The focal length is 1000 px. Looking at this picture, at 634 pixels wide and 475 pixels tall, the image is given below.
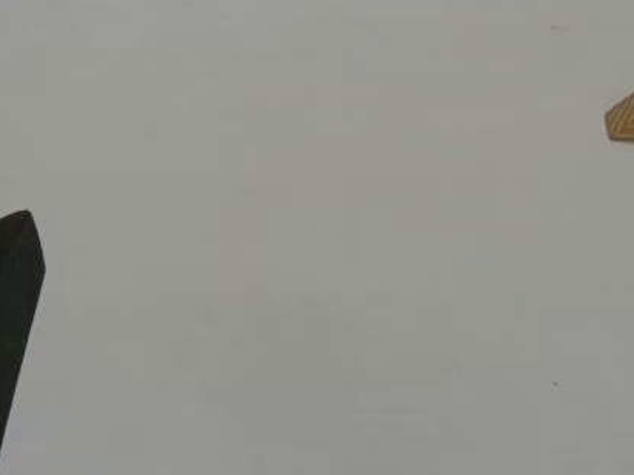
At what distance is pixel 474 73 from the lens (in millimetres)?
554

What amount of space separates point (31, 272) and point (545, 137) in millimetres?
417

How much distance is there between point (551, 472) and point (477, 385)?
48 mm

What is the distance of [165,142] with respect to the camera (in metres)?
0.517

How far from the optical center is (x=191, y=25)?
61.6 cm

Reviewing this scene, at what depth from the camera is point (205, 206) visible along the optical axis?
472 mm

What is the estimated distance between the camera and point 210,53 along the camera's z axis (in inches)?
23.12

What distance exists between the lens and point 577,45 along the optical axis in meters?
0.572

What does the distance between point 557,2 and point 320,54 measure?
0.510 feet

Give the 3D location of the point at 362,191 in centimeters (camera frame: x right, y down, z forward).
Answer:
(2.2, -2.1, 47.6)

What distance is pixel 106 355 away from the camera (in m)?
0.400

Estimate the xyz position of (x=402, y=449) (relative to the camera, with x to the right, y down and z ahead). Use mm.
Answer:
(31, 77, 354)

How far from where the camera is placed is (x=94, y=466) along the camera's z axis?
35.7 centimetres

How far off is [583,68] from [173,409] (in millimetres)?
311

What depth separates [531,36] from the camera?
58.2 cm

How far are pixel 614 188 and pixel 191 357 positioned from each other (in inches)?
8.46

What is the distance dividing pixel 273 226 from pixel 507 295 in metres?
0.113

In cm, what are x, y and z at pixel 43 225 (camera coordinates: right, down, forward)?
(-12.6, -0.5, 46.5)
